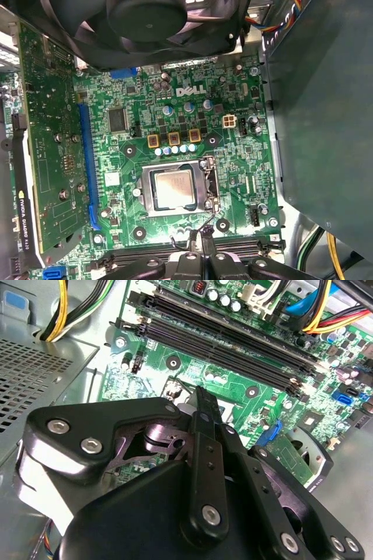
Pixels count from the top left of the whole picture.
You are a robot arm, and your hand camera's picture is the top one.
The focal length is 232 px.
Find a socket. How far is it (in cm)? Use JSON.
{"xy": [175, 188], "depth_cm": 20.0}
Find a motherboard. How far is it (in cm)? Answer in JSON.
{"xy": [192, 111], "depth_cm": 20.5}
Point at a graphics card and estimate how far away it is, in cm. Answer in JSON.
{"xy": [47, 146], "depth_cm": 15.4}
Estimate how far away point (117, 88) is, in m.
0.211
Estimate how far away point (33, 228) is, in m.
0.141
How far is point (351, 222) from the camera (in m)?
0.110
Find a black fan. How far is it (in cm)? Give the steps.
Position in the image: (152, 24)
Endpoints: (48, 34), (238, 34)
Apparent span = 238 - 48 = 190 px
True span ≈ 9.8 cm
Distance = focal length * true span / apparent span = 232 * 9.8 / 190 = 12.0 cm
